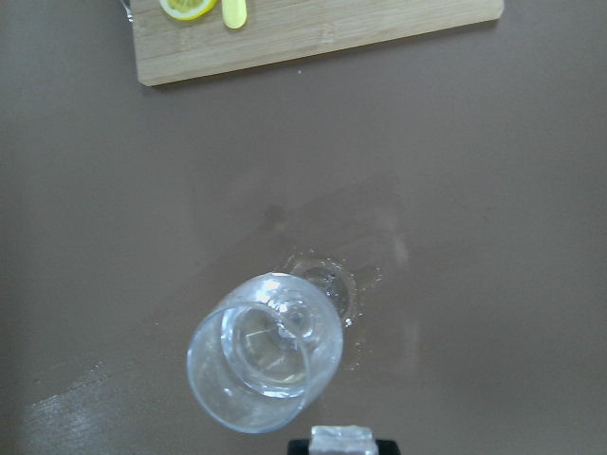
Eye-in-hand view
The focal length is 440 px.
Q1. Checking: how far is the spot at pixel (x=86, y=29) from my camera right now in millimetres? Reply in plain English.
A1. The depth is 450 millimetres.

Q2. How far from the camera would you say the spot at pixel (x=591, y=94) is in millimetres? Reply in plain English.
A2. That's 352 millimetres.

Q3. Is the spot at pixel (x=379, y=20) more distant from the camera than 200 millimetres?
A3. yep

